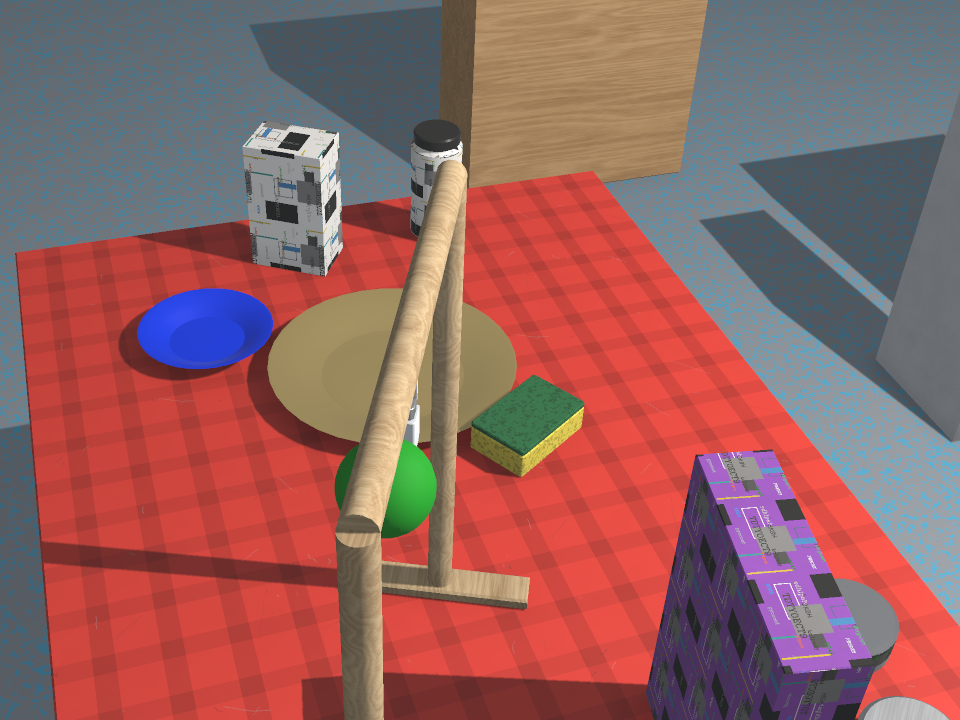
Question: Depth ordering question: the sponge near [527, 425] in front of the box near [294, 197] relative to the camera?
Answer: Yes.

Question: How far does the camera sit from the plate near [205, 328] in feet?
Answer: 4.5 feet.

Question: Tell me if the point at [327, 257] is nearer to the camera than 7.4 feet.
Answer: Yes.

